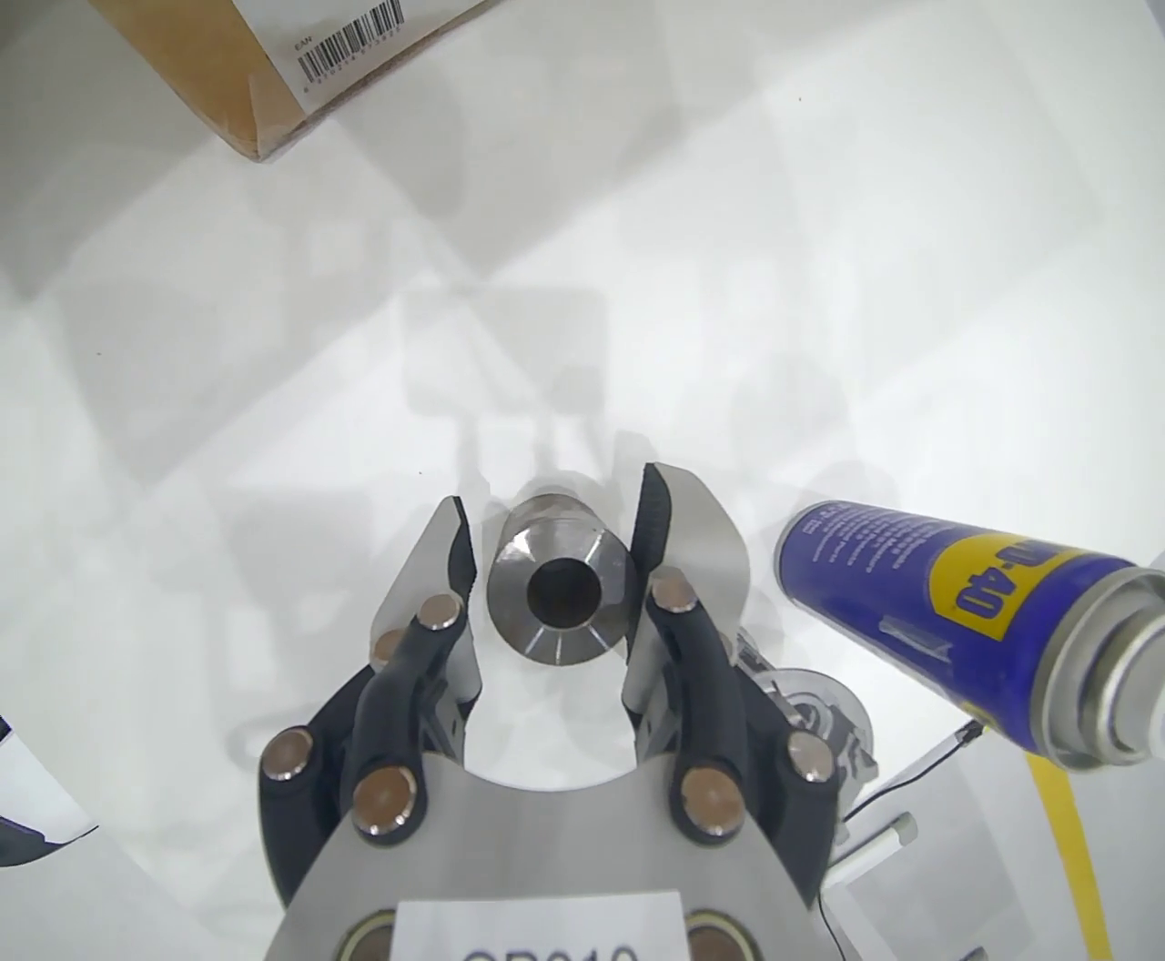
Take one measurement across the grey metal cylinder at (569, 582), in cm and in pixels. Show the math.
Real size ≈ 3.5 cm
Edges: (492, 563), (630, 597)
Size in the image = √((630 - 492)² + (597 - 563)²) = 142 px
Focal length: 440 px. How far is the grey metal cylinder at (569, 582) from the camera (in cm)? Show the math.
Depth = focal length · real size / size in the image = 440 · 3.5 / 142 = 10.8 cm
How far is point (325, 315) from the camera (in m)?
0.141
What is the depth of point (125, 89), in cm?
12.5
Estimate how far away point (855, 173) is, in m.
0.143
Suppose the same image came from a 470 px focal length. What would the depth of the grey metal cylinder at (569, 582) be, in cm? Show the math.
Depth = focal length · real size / size in the image = 470 · 3.5 / 142 = 11.6 cm
